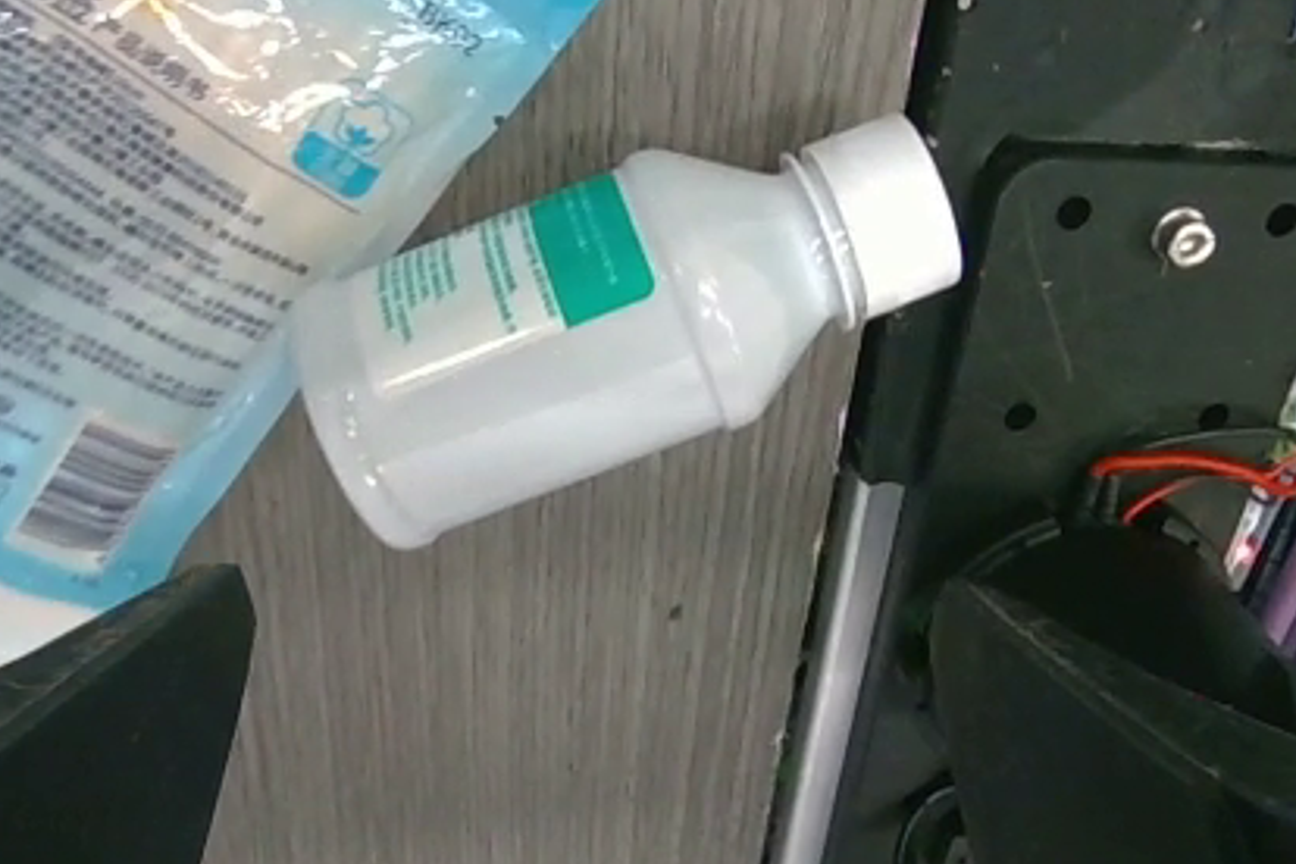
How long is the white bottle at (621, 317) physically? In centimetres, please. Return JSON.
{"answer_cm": 9.9}
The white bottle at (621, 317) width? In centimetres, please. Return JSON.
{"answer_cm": 4.2}
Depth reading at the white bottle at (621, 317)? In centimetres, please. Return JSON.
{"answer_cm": 17.8}
